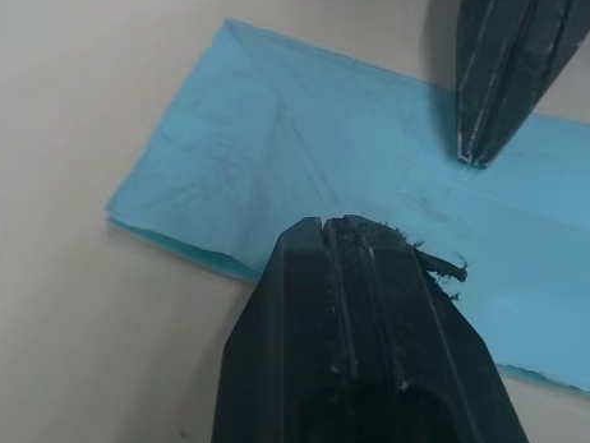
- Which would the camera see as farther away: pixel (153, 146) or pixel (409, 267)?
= pixel (153, 146)
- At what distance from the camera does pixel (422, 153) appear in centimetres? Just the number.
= 11.5
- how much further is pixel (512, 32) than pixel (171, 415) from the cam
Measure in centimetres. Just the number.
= 2.1
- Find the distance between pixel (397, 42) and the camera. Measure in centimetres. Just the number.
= 13.3
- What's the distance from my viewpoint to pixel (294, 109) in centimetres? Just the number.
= 11.6
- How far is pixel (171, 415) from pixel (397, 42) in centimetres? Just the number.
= 10.5
